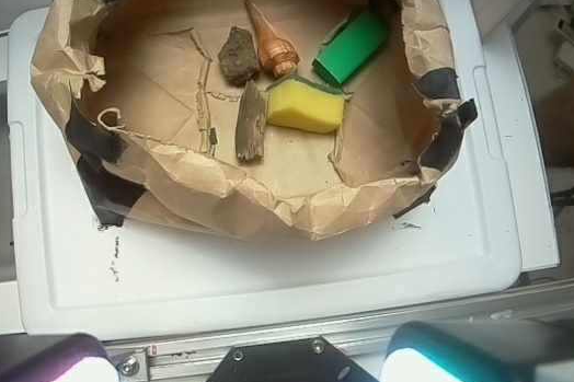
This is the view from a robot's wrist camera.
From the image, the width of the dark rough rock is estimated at 31 mm.
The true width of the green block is 31 mm.
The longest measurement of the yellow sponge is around 60 mm.
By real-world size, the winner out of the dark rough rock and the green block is the green block.
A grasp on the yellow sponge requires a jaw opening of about 37 mm.
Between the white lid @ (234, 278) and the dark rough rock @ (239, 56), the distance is 178 mm.
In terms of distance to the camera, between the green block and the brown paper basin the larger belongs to the green block.
